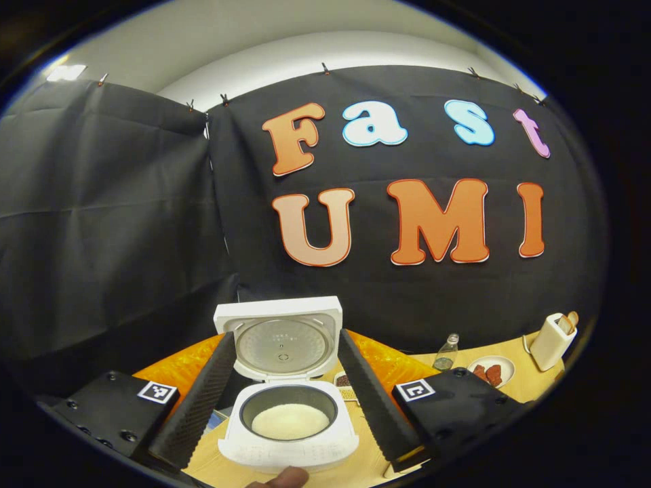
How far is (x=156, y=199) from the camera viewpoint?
0.585 metres

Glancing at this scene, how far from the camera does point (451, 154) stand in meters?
0.556

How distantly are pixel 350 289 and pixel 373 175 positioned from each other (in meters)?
0.444

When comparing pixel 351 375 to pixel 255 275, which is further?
pixel 255 275

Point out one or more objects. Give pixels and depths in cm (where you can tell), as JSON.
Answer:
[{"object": "cooker", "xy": [289, 434]}, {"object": "lid", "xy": [279, 335], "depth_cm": 36.5}]

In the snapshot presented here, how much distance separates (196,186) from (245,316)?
783 mm

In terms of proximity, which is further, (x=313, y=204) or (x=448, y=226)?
(x=313, y=204)

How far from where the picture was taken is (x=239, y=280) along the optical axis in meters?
0.998

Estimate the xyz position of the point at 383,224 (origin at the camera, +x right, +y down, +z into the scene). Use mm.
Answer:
(184, -70, 663)

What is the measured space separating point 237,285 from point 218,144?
0.849m

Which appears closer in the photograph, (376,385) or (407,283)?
(376,385)

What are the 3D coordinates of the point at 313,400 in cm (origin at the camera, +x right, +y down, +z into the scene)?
(-0.4, 41.7, 38.4)

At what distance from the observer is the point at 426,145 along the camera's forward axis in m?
0.582

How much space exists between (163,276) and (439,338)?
39.05 inches

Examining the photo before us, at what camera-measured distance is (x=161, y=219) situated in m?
0.600

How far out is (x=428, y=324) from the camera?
63.1 cm

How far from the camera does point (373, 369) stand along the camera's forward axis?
0.092m

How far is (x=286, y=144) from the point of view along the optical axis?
2.576 feet
